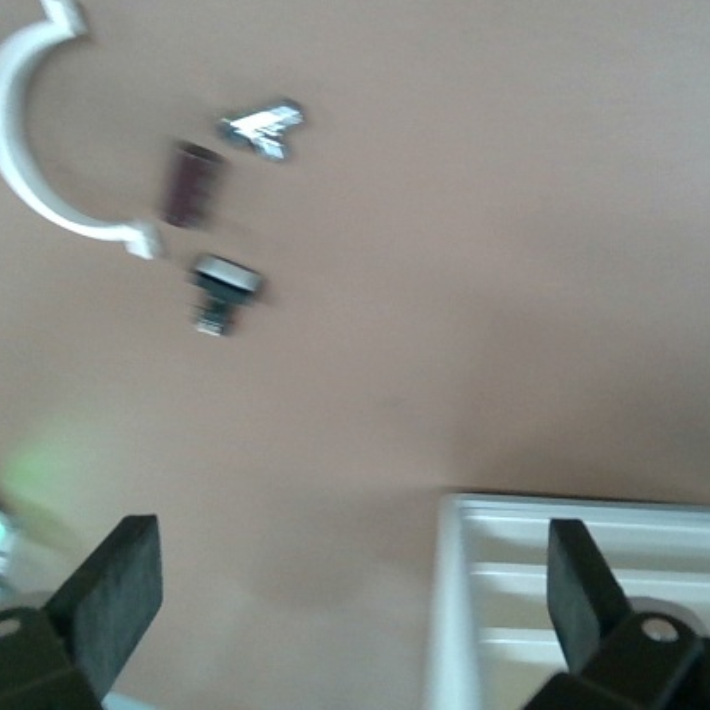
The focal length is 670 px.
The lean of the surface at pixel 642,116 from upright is 90 degrees.
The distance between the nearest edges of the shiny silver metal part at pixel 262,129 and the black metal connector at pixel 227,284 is 9 centimetres.
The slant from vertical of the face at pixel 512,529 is 75 degrees.
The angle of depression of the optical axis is 63 degrees.
